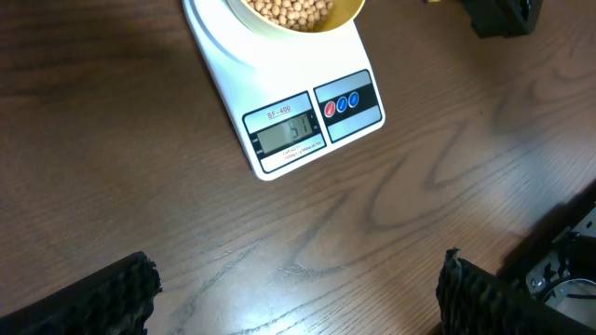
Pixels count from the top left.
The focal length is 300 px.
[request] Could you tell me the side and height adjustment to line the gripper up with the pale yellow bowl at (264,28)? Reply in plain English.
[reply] Shift 2.7 centimeters left and 6.7 centimeters up.
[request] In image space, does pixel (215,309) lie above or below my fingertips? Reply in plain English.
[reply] Pixel (215,309) appears below the fingertips in the camera image.
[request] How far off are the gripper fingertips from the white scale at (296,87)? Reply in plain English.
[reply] 20.7 centimeters in a straight line.
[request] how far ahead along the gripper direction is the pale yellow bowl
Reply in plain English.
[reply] The pale yellow bowl is 17.1 centimeters ahead.
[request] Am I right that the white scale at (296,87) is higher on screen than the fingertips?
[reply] Yes.
